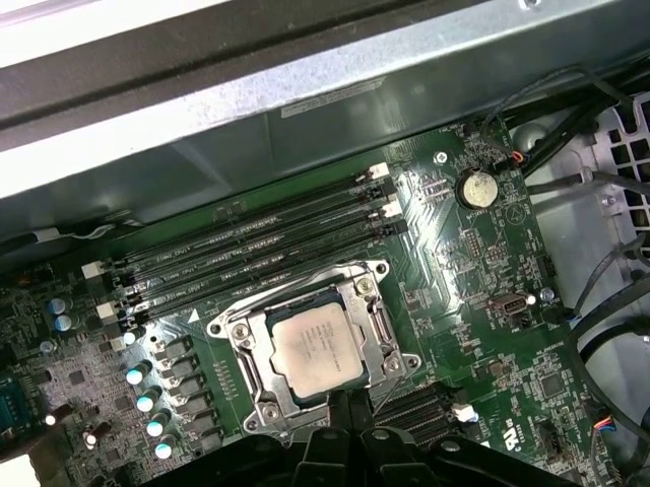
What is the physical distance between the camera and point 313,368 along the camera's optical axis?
0.215 meters

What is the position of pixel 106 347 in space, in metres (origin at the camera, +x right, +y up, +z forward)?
(-0.115, -0.052, 0.210)

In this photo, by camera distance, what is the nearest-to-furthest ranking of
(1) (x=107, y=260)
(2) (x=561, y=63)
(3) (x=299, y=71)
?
(3) (x=299, y=71) < (2) (x=561, y=63) < (1) (x=107, y=260)

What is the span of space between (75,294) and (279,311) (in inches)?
4.20

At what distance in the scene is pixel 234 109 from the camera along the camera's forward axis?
67mm

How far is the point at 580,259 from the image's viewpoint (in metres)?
0.253

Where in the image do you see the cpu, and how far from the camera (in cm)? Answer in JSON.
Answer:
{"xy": [313, 345], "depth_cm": 21.4}

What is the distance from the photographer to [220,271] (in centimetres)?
21.2

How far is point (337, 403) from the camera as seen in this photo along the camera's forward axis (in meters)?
0.139

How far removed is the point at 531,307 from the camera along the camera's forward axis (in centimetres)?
23.5

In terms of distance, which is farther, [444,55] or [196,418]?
[196,418]

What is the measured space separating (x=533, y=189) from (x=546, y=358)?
0.336ft

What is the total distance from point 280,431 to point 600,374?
0.673ft

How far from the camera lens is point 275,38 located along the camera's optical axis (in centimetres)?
6.7

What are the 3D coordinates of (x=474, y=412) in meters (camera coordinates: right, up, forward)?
(0.088, -0.095, 0.233)

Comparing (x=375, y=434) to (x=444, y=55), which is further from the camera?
(x=375, y=434)

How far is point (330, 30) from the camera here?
6.8cm

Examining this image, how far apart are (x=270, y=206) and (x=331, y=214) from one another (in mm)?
33
